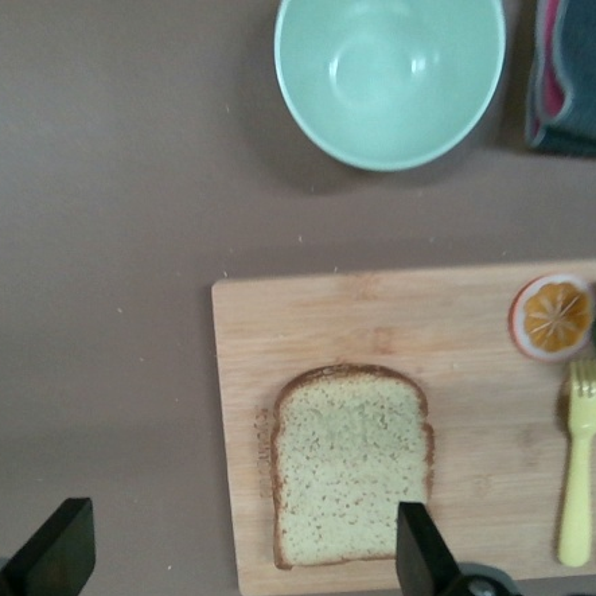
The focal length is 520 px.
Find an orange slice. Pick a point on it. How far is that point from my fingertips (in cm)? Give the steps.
Where the fingertips would meet: at (250, 514), depth ≈ 16.4 cm
Orange slice: at (552, 316), depth ≈ 33.8 cm
Ahead = object depth - fingertip depth = 33.8 - 16.4 = 17.4 cm
Right of the fingertips ≈ 18.6 cm
Down from the fingertips ≈ -6.5 cm
Straight-line distance = √(ahead² + right² + down²) = √(17.4² + 18.6² + (-6.5)²) = 26.3 cm
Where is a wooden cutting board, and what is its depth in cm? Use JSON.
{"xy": [429, 323], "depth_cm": 34.2}
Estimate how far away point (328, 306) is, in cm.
33.9
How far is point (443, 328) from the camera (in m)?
0.343
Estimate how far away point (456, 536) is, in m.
0.379
